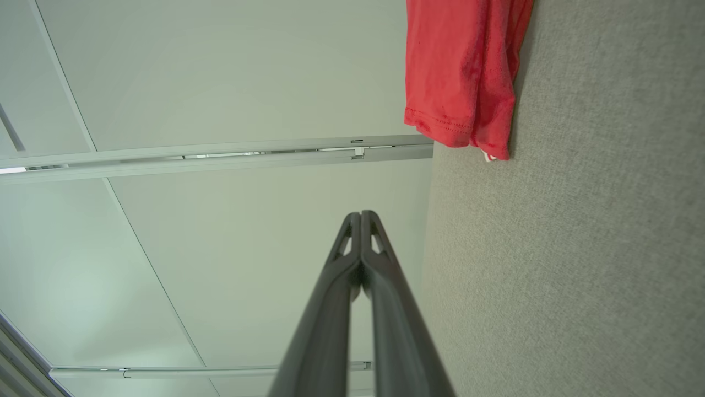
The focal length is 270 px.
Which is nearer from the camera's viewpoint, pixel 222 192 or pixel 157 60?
pixel 157 60

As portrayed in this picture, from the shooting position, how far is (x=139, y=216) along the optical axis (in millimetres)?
715

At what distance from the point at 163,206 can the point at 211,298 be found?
32.7 cm

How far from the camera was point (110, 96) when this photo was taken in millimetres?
577

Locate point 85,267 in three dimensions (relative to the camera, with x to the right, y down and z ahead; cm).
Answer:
(-79.5, 20.7, 76.9)

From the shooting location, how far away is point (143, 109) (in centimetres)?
59.0

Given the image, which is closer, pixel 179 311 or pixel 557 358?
pixel 557 358

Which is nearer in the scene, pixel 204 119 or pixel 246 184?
pixel 204 119

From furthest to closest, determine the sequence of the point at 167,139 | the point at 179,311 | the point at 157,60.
1. the point at 179,311
2. the point at 167,139
3. the point at 157,60

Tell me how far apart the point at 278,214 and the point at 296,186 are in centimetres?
9.3

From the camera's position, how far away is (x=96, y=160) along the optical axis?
638 millimetres

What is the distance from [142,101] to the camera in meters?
0.58

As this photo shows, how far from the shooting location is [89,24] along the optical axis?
51.8cm

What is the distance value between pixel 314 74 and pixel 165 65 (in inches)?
12.37

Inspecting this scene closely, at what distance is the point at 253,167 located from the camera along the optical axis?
25.97 inches

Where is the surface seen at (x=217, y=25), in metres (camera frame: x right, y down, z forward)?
(-0.276, -0.349, 0.537)

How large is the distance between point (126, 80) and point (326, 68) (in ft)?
1.42

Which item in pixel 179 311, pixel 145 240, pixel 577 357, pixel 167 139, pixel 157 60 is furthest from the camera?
pixel 179 311

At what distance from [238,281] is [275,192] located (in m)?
0.34

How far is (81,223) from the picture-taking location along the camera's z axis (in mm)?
713

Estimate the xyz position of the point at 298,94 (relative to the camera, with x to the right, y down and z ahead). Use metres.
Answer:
(-0.121, -0.227, 0.595)

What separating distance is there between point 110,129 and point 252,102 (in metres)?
0.34

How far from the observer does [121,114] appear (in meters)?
0.59
